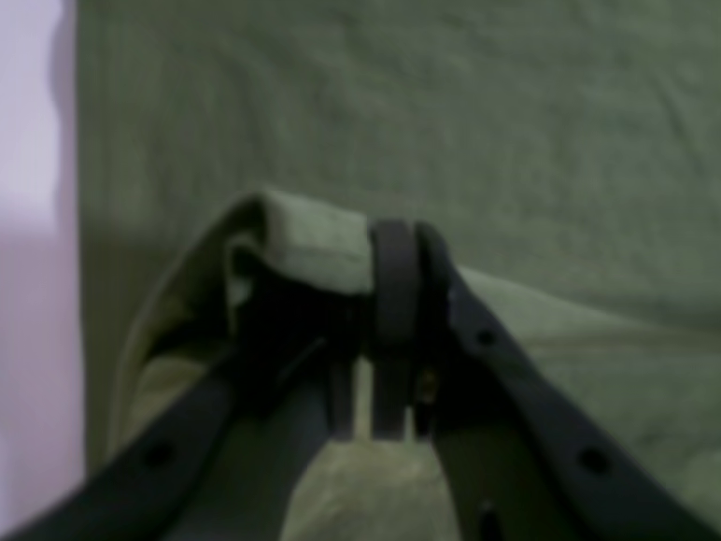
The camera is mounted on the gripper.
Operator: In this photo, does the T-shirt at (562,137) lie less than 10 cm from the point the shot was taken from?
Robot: No.
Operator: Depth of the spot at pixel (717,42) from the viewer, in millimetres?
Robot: It's 260 mm away.
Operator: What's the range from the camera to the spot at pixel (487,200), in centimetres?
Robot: The depth is 21.4 cm.
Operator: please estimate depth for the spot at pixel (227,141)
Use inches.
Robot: Close to 8.1 in.
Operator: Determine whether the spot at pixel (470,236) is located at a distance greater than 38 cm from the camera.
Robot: No.
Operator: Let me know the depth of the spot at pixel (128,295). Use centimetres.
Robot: Depth: 18.1 cm.
